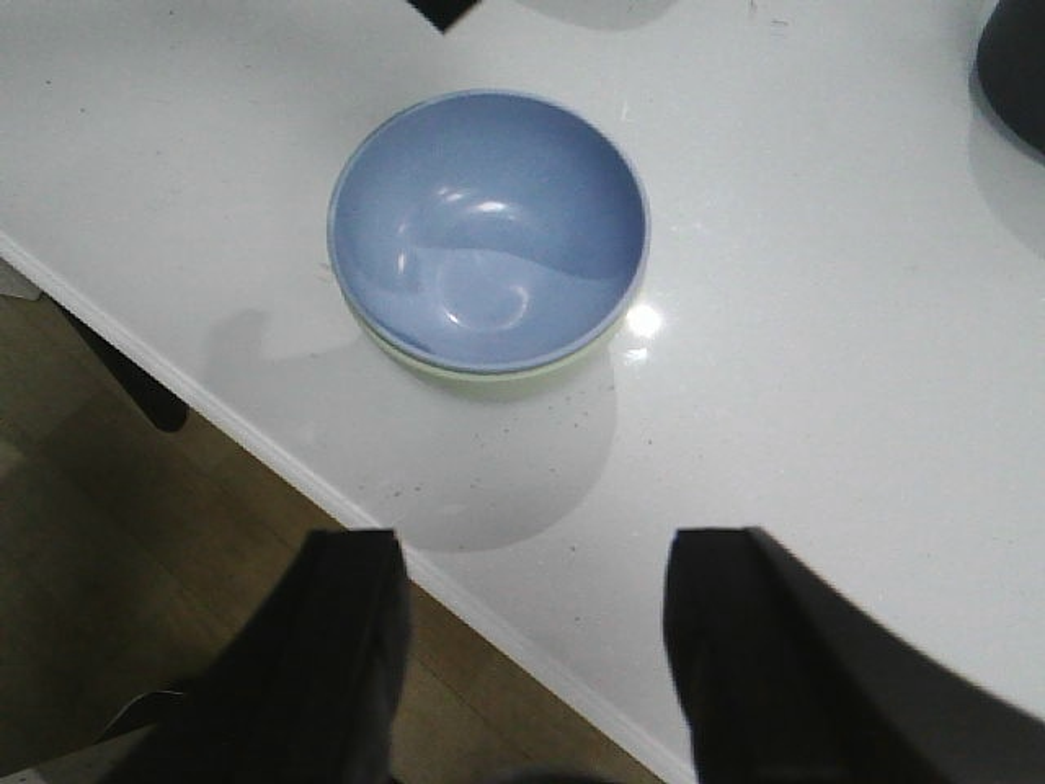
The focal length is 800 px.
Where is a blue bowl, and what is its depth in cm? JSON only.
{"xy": [487, 224], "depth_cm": 39.7}
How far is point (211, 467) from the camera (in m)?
1.167
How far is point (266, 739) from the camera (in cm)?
7.5
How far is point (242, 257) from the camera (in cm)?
42.1
